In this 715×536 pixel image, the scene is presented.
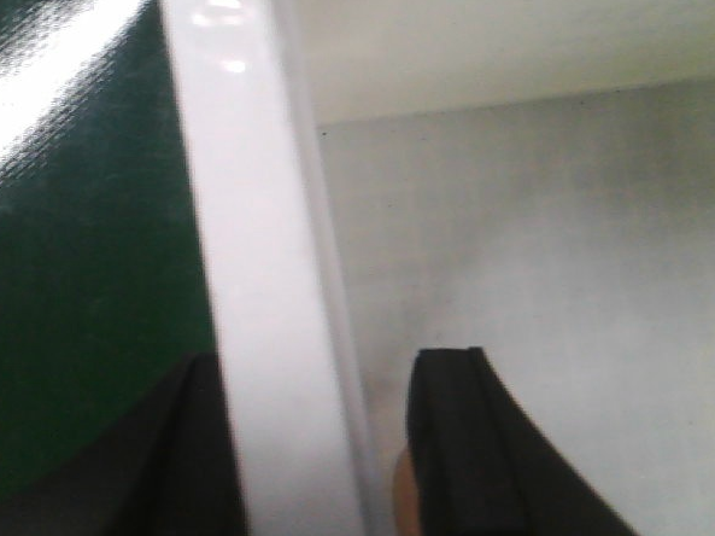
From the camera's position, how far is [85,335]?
28.7 cm

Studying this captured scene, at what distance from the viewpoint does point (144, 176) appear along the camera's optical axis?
0.977ft

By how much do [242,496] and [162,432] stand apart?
16 millimetres

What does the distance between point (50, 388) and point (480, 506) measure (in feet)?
0.867

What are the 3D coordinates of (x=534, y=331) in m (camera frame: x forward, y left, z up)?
(0.305, -0.089, -0.031)

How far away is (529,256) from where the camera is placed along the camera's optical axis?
31.1 centimetres

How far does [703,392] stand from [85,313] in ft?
1.030

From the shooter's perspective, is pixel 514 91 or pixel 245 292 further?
pixel 514 91

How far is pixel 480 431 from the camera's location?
0.089 metres

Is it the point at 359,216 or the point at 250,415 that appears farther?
the point at 359,216

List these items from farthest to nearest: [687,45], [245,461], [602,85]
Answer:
[602,85]
[687,45]
[245,461]

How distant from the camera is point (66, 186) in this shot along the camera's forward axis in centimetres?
29.2

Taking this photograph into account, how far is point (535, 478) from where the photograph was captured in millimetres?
80

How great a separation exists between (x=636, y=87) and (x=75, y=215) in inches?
11.95

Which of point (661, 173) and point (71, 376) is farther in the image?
point (661, 173)

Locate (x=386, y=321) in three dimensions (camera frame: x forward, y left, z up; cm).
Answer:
(29.7, -1.4, -2.6)

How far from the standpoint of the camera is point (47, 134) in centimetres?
29.3

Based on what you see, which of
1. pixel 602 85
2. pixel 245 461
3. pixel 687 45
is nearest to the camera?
pixel 245 461

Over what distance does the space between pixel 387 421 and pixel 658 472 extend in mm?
141

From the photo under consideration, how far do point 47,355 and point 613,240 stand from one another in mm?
289

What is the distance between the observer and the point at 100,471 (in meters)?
0.077

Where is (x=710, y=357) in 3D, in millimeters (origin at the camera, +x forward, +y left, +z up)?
(321, -183, -46)

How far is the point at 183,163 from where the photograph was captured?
30.0cm
